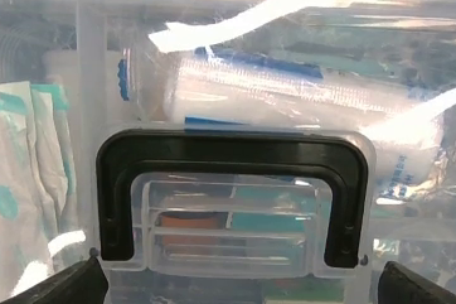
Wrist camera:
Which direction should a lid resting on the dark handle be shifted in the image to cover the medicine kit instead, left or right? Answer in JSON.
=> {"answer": "right"}
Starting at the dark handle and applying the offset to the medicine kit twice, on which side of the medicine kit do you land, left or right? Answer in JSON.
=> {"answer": "right"}
